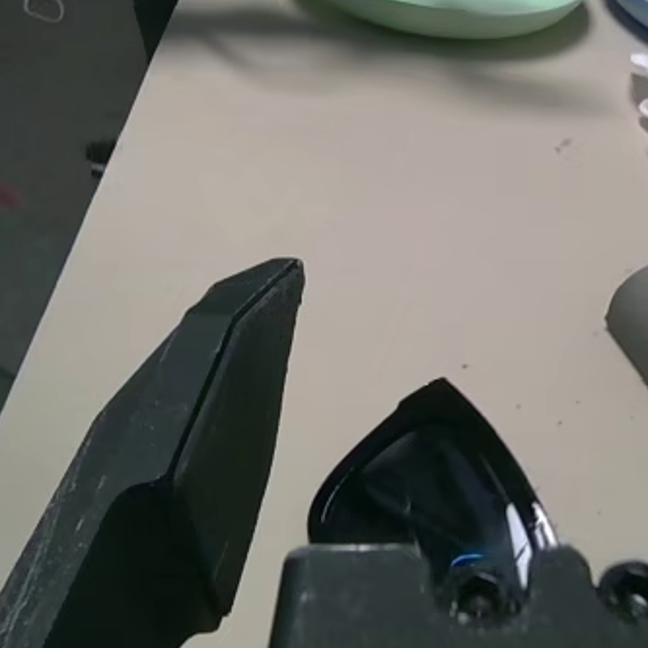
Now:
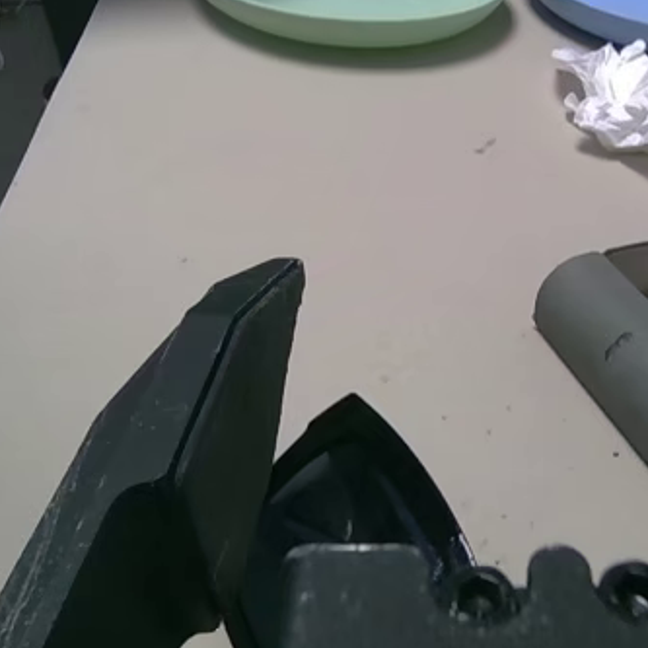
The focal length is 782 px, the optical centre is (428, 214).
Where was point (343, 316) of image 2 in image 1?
[425, 301]
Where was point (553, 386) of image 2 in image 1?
[621, 386]
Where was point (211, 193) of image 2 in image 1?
[301, 172]
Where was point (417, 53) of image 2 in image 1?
[495, 47]
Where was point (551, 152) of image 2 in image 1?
[624, 158]
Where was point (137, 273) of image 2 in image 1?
[234, 244]
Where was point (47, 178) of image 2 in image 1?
[149, 145]
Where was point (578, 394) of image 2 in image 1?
[645, 395]
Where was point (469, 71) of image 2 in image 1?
[546, 68]
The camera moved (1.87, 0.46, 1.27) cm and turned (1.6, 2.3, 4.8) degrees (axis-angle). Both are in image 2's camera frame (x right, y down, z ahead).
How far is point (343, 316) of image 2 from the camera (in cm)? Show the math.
In image 1: (425, 301)
Lens distortion: small
With the camera's turn undone = (425, 301) rotated by (-1.6, -2.3, -4.8) degrees = (402, 324)
Disparity in x = 402 - 343 = 59 px
Pixels from centre = 402 - 428 = -26 px
Depth = (focal length · move right - pixels from centre · move ahead) / disparity = (782 · 1.87 - (-26) · 1.27) / 59 = (1462.34 - (-33.02)) / 59 = 1495.36 / 59 = 25.3 cm
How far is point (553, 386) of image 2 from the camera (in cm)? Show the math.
In image 1: (621, 386)
Lens distortion: small
With the camera's turn undone = (621, 386) rotated by (-1.6, -2.3, -4.8) degrees = (604, 392)
Disparity in x = 604 - 553 = 51 px
Pixels from centre = 604 - 428 = 176 px
Depth = (focal length · move right - pixels from centre · move ahead) / disparity = (782 · 1.87 - 176 · 1.27) / 51 = (1462.34 - 223.52) / 51 = 1238.82 / 51 = 24.3 cm
